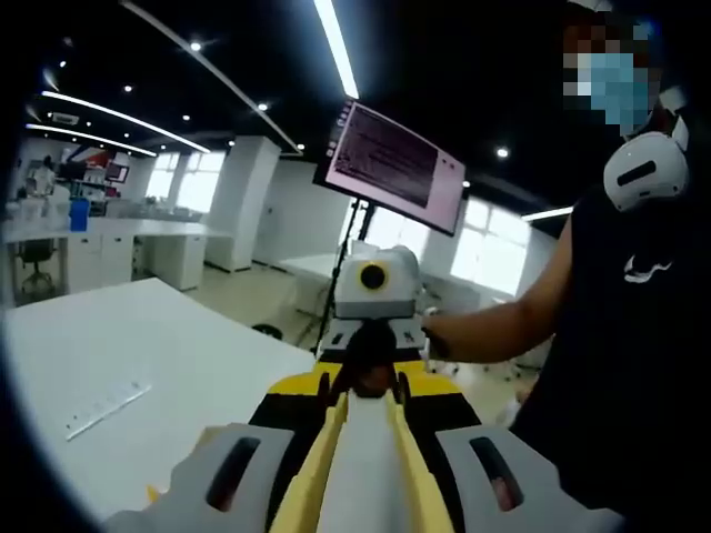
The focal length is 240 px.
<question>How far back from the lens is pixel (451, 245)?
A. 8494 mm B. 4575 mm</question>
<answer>B. 4575 mm</answer>
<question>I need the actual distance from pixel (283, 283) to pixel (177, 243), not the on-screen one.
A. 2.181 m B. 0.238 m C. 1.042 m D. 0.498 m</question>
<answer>A. 2.181 m</answer>
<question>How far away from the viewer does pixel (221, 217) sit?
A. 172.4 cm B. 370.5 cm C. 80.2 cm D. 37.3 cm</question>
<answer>B. 370.5 cm</answer>
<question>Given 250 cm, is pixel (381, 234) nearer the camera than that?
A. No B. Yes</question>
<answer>A. No</answer>
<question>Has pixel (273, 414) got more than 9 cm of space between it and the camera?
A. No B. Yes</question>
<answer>A. No</answer>
